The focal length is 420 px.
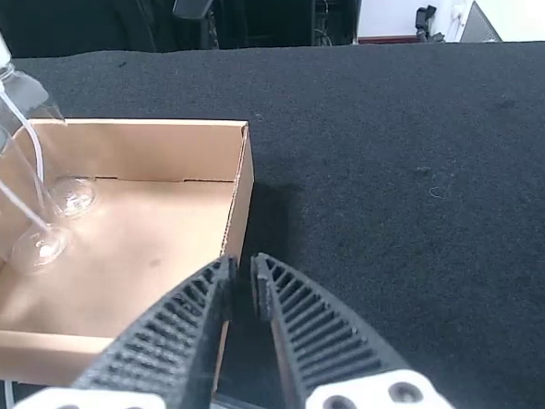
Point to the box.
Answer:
[244, 179]

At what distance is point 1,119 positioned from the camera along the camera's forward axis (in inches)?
8.60

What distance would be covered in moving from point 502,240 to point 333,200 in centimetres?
9.9

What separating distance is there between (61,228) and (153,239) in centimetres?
6.9

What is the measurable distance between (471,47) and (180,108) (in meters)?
0.260

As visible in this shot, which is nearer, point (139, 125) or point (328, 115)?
point (139, 125)

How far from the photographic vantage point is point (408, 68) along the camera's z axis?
14.08 inches

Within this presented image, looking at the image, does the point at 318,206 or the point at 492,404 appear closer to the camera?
the point at 492,404

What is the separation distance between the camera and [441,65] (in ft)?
1.174

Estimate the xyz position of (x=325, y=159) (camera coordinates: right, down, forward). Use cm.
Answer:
(3.7, -3.2, 29.4)

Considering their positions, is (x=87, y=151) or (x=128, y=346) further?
(x=87, y=151)

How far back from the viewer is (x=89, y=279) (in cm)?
22.7

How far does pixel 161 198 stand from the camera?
10.24 inches

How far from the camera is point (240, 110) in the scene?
335mm

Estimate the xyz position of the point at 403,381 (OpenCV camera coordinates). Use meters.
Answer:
(0.025, 0.033, 0.081)

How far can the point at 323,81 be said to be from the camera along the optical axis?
353mm

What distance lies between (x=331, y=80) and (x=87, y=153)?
7.92 inches

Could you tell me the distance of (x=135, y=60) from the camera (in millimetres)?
392
